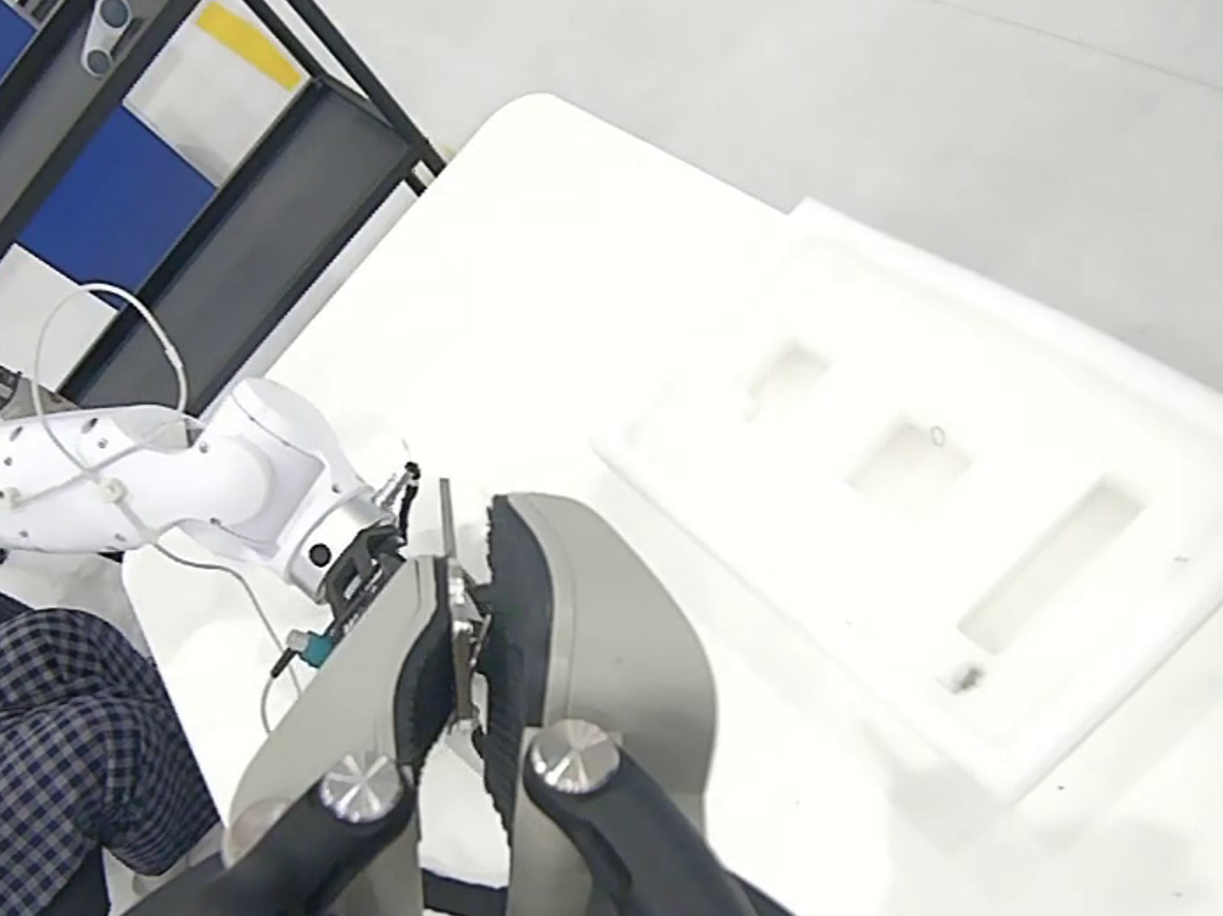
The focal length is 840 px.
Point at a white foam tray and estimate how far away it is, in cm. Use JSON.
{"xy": [978, 496], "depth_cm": 41.0}
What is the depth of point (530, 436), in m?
0.612
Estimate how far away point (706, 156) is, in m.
1.428
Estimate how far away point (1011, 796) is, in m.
0.356
